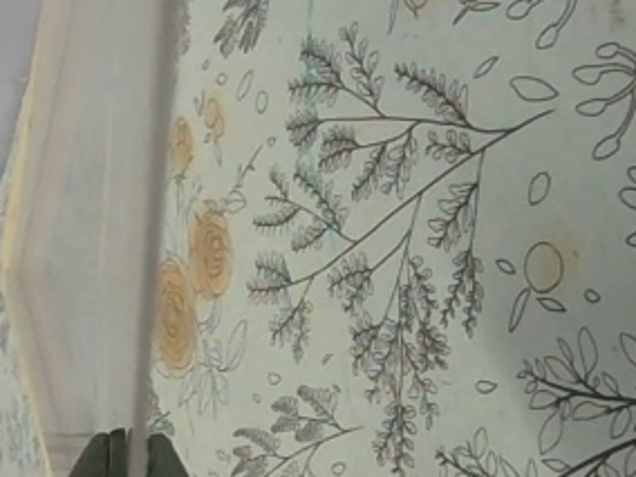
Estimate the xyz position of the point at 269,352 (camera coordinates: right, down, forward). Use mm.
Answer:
(-14, 32, 268)

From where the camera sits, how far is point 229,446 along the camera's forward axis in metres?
0.29

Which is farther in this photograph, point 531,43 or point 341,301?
point 341,301

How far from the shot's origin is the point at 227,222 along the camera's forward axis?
287mm

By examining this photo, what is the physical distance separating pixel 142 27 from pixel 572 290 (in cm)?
22.0

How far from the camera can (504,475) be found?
7.44 inches

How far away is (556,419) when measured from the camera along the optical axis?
177 millimetres

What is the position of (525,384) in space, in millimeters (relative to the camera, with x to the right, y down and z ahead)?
(37, 27, 184)

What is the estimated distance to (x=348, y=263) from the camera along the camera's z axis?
0.762 ft

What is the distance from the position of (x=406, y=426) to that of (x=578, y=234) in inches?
2.55

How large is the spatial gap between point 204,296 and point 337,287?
0.08 m

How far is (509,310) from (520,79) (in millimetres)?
41

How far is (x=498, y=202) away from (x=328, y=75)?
65mm

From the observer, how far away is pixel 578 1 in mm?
171

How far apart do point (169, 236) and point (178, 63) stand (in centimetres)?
5.7

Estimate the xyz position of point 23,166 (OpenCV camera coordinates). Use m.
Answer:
(-0.140, -0.035, 0.450)

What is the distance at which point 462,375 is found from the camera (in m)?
0.20

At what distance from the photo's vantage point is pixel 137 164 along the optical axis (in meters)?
0.37

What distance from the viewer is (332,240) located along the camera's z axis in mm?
238
